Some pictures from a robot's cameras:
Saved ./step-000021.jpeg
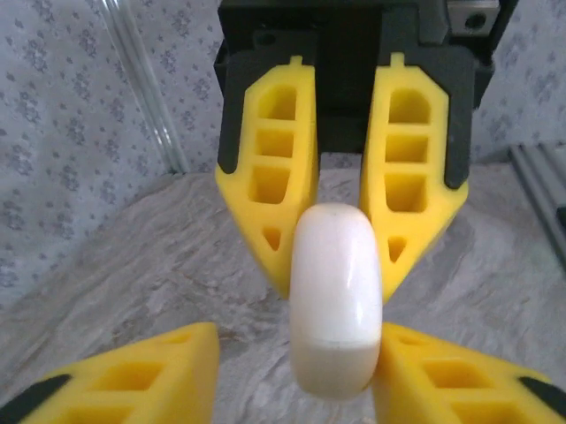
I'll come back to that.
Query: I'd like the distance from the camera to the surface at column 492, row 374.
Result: 6.5 cm
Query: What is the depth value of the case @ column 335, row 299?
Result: 7.1 cm
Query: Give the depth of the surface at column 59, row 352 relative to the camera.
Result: 40.8 cm
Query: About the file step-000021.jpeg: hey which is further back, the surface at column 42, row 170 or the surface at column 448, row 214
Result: the surface at column 42, row 170
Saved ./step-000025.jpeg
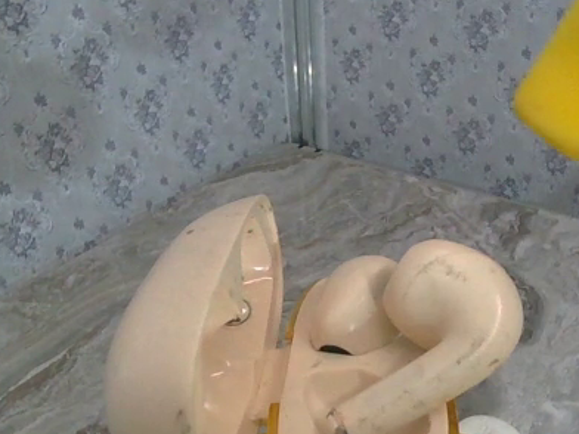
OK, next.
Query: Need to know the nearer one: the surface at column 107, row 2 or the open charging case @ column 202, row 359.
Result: the open charging case @ column 202, row 359
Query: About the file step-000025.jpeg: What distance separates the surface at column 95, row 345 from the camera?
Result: 47.6 cm
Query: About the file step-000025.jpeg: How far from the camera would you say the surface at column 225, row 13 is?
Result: 71.3 cm
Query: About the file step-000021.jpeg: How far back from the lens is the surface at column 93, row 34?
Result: 66.1 cm
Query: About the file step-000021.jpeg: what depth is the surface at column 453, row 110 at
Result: 9.1 cm
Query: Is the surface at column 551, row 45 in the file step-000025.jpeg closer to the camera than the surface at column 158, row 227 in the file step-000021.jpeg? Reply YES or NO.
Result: YES
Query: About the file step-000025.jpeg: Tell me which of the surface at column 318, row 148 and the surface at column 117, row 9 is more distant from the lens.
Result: the surface at column 318, row 148
